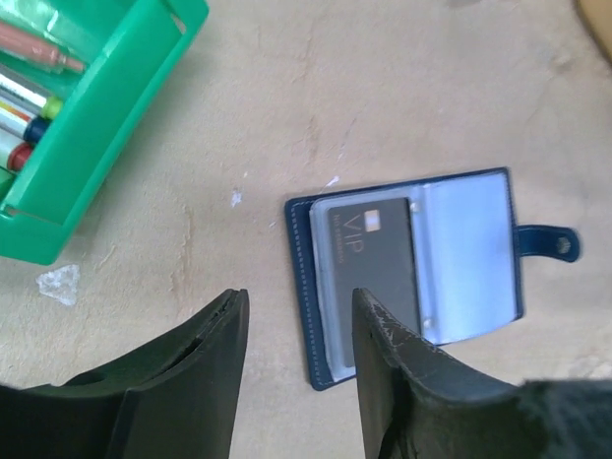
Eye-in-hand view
How far the fingers are from the dark VIP card at pixel x=371, y=232?
Answer:
8.9 cm.
Along the approach vector, what's the offset from the TCP to the navy card holder at pixel x=423, y=241?
Answer:
7.6 cm.
What's the horizontal offset of the navy card holder at pixel x=423, y=241 from the tool tip in this view?
Answer:
6.7 cm right.
